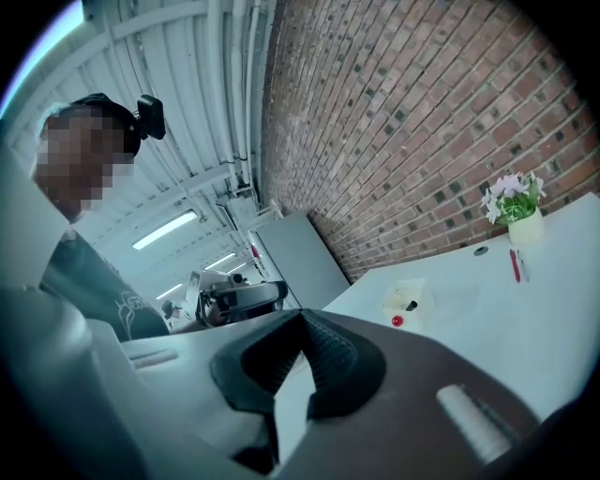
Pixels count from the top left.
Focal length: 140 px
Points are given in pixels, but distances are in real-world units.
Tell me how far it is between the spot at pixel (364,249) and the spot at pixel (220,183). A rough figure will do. Roughly 2.5 m
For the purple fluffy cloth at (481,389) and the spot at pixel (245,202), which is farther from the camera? Not found
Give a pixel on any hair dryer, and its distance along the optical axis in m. No hair dryer visible
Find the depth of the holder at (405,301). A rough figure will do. Roughly 0.3 m
